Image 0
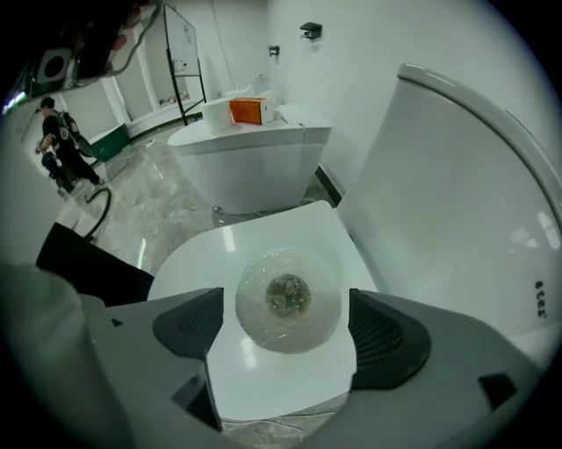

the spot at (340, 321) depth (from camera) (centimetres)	17
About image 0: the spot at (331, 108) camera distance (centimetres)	67
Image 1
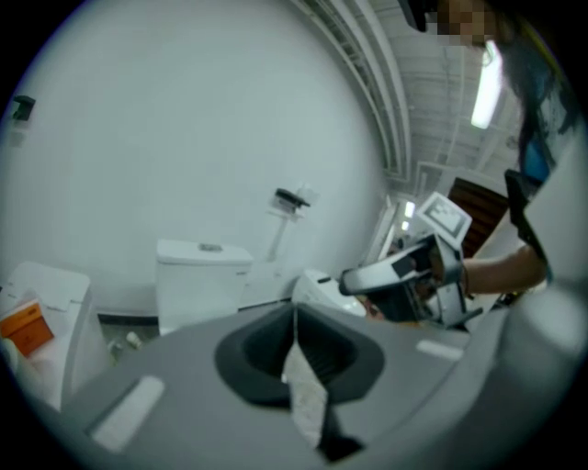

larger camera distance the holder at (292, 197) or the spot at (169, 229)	holder at (292, 197)
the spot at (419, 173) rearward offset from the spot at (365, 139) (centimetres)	43
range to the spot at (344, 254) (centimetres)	226
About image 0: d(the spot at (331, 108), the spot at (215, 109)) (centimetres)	73
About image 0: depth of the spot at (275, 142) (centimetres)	44
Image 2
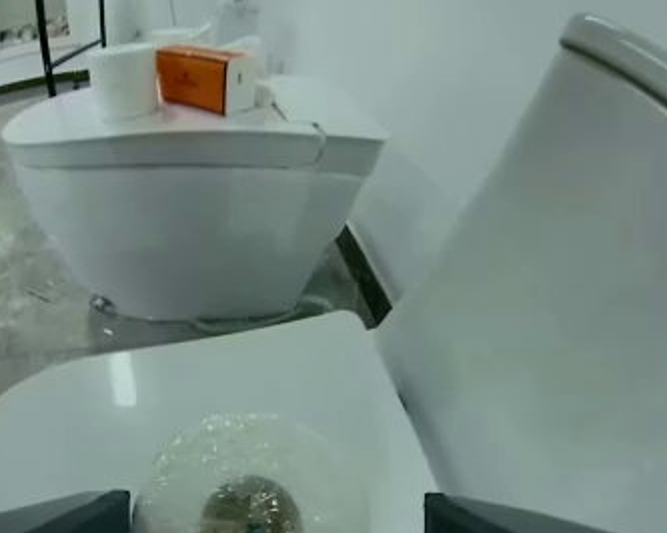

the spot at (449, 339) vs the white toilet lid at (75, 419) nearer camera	white toilet lid at (75, 419)
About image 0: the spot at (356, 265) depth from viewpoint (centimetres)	22
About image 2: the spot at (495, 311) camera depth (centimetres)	21
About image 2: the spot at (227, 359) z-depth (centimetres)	23
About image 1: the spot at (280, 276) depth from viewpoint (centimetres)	129
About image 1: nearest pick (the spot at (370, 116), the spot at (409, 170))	spot at (370, 116)
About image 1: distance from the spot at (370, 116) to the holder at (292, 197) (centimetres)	187
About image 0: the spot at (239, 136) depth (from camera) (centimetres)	40
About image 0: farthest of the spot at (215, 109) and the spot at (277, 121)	spot at (277, 121)
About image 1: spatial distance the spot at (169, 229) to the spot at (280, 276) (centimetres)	98
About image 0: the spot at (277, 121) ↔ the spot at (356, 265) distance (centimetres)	55
